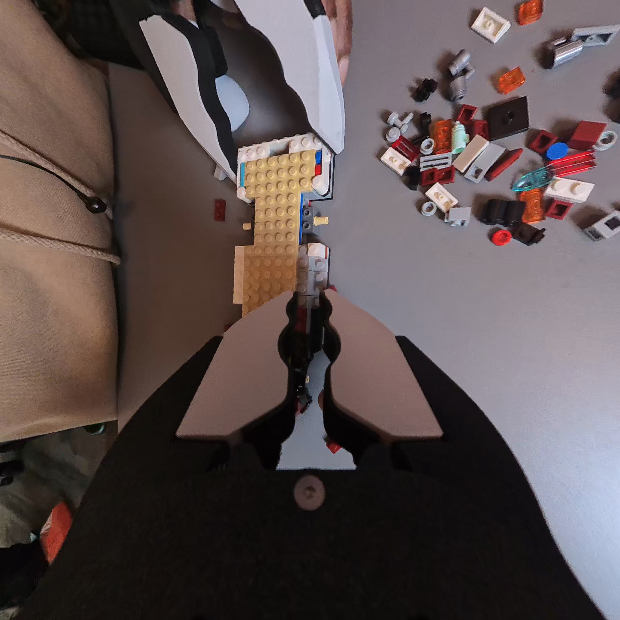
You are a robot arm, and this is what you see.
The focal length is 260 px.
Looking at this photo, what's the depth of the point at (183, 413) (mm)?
68 mm
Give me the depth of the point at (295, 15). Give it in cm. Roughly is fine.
11 cm
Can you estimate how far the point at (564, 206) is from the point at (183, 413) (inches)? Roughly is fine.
7 in
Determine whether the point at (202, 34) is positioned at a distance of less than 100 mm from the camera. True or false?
False
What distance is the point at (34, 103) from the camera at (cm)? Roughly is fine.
20 cm
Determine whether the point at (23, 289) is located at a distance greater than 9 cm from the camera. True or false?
True
